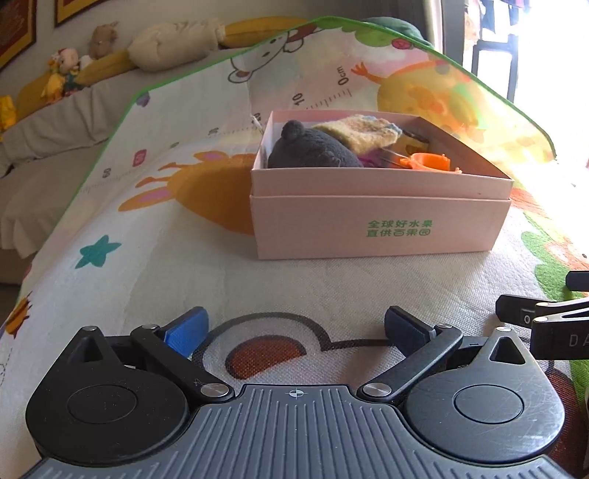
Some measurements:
Prompt: State how much farther from the camera the point at (412, 95) is than the point at (329, 390). In cm, please. Digits only.
Response: 35.8

Prompt: Which lies at the greater depth: the point at (428, 58) or the point at (175, 461)?
Response: point at (428, 58)

Prompt: Say the depth of the point at (282, 39). In cm, please. Digits only.
Response: 55.1

Prompt: depth from camera for the point at (452, 312)
In cm, please. Digits only.
Response: 15.4

